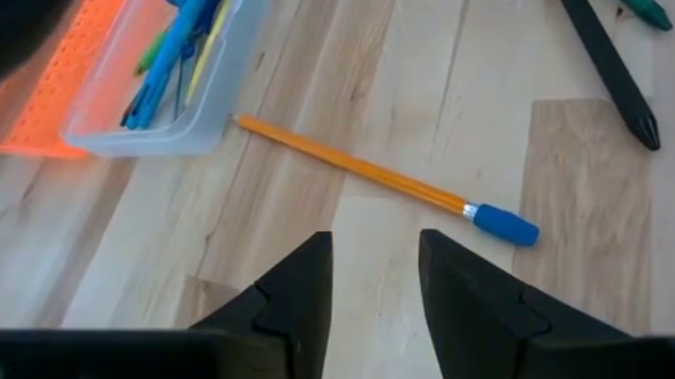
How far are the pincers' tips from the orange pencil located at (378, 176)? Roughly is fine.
The gap is 0.11m.

